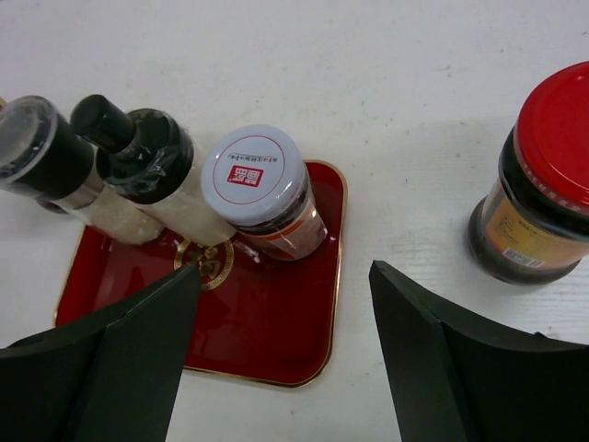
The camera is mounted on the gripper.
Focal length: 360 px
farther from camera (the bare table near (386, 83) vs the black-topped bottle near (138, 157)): the bare table
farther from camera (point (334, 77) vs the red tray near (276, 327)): point (334, 77)
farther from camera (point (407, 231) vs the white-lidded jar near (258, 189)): point (407, 231)
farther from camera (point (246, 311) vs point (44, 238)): point (44, 238)
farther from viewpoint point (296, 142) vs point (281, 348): point (296, 142)
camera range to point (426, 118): 0.300 m
